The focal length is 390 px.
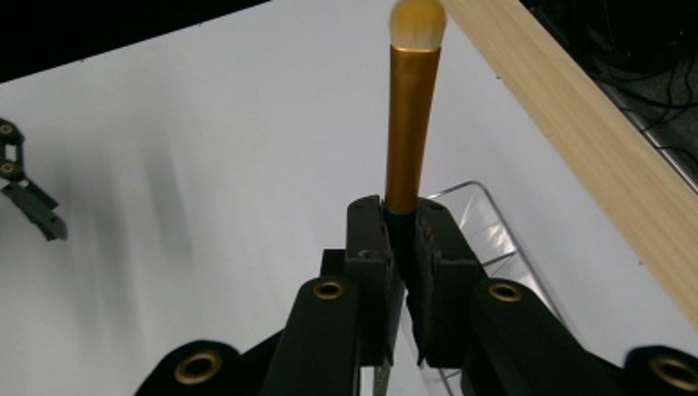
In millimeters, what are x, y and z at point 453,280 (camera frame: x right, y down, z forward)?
(20, 15, 73)

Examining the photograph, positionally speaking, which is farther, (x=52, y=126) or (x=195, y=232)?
(x=52, y=126)

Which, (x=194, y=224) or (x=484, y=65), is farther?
(x=484, y=65)

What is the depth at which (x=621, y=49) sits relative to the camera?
4.322ft

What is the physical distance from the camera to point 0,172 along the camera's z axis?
0.22m

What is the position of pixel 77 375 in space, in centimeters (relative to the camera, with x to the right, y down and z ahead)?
(-19.3, 12.6, 27.8)

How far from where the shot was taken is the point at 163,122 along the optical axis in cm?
37.1

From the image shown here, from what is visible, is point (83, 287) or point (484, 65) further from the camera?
point (484, 65)

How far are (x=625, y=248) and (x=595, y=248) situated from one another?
0.92 inches

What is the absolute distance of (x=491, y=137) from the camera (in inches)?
13.46

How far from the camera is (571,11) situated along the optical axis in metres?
1.28

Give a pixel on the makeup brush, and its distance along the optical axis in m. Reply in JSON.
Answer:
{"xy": [412, 119], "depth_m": 0.079}

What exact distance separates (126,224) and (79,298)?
6.4cm

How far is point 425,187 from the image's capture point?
1.064ft

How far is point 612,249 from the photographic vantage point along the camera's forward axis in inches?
11.54

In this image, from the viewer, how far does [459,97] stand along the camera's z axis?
0.36 meters

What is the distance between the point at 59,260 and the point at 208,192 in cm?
12.8

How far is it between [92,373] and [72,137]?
21.8 cm
